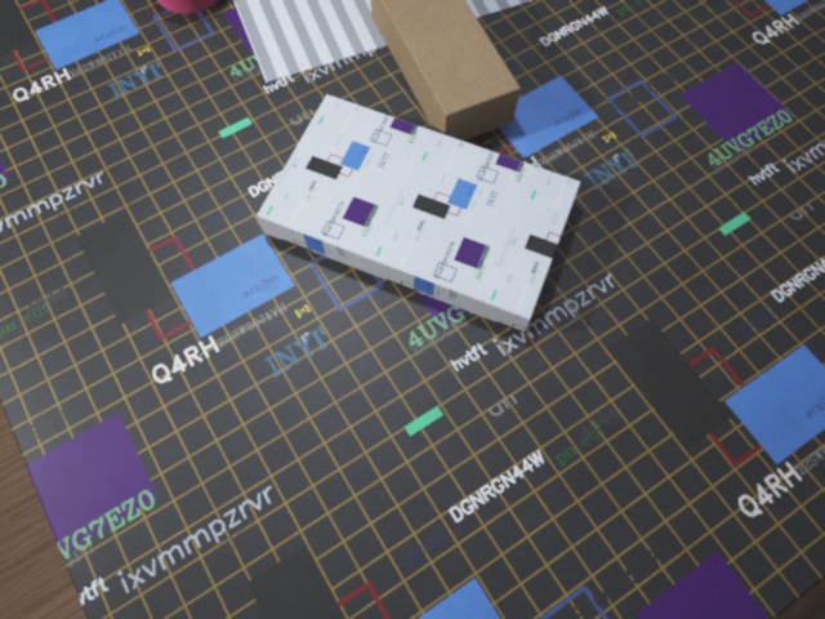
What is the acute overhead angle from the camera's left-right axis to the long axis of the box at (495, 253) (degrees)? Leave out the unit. 22
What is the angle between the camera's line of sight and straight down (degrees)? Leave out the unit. 21
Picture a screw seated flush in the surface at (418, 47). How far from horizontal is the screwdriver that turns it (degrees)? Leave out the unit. 89
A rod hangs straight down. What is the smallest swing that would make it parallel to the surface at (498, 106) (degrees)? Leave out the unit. 0
